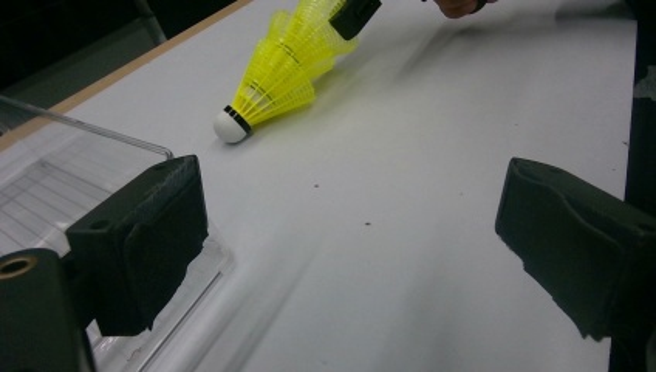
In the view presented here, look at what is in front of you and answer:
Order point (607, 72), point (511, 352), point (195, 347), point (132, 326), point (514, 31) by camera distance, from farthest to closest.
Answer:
point (514, 31), point (607, 72), point (195, 347), point (511, 352), point (132, 326)

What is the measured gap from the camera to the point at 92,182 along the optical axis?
0.884ft

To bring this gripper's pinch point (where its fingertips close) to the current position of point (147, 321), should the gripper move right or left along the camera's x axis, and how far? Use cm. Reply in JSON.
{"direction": "left", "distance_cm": 4.8}

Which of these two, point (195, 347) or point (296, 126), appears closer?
point (195, 347)

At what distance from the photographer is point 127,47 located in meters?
1.623

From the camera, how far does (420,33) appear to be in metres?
0.364

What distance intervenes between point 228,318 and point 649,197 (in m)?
0.232

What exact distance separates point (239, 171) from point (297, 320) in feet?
0.419

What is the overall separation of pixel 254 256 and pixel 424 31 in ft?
1.005

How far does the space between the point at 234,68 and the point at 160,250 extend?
1.137ft

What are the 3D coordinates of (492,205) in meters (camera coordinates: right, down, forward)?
(0.094, 0.011, 0.191)

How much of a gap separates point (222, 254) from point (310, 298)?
0.063m

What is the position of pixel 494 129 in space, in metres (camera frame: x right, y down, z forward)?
(0.117, -0.040, 0.236)

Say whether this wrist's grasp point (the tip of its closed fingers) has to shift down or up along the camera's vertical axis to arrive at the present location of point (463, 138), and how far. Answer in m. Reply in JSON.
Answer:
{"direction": "up", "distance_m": 0.035}

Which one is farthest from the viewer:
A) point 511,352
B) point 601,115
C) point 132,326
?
point 601,115

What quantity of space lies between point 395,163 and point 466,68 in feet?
0.443

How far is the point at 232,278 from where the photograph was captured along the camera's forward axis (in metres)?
0.188

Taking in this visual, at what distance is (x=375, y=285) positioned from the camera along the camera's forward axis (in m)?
0.170

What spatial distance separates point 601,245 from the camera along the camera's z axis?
0.207 feet

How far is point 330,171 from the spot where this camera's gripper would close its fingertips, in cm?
12.4

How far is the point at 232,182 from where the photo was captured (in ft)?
0.804

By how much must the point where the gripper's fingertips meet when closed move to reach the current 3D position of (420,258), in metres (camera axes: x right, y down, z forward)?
(0.038, 0.036, 0.064)

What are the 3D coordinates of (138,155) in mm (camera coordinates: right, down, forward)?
(-93, -15, 164)

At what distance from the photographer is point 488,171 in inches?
8.24

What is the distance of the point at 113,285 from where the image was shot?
66mm

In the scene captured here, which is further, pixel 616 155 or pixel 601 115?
pixel 601 115

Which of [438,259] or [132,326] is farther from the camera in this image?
[438,259]
